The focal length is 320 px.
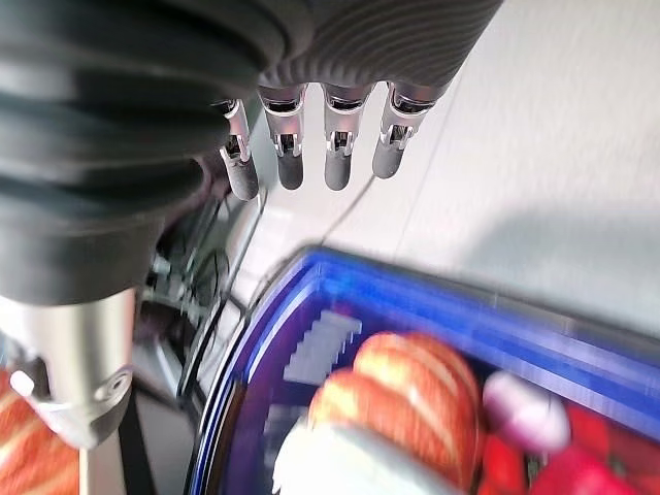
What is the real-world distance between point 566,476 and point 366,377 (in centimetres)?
16.0

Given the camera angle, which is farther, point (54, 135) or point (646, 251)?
point (646, 251)

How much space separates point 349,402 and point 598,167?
570mm

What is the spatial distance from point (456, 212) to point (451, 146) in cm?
17.4

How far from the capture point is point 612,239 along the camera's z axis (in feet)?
1.60

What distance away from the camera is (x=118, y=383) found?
64 millimetres

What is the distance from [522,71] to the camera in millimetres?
681

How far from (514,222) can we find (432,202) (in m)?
0.18

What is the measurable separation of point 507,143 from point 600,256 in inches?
11.03

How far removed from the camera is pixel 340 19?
0.06 metres

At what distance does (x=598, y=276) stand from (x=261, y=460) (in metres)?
0.53

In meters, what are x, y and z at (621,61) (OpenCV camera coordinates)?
(0.531, -0.345, 0.553)

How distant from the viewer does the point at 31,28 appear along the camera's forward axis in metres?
0.03

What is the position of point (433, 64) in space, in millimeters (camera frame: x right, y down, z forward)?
(30, -49, 82)

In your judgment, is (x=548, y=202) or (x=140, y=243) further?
(x=548, y=202)

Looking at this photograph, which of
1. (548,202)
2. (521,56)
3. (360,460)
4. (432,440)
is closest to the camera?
(360,460)

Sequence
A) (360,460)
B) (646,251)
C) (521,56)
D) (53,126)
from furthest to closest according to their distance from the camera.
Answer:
(521,56)
(646,251)
(360,460)
(53,126)

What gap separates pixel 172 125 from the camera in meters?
0.05

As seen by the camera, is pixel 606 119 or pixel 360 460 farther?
pixel 606 119

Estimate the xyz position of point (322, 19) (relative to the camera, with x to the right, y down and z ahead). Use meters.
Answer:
(0.002, -0.045, 0.061)

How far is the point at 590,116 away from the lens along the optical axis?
0.56 metres

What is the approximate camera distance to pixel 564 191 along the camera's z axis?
55.4cm

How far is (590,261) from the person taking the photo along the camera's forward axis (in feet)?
1.64
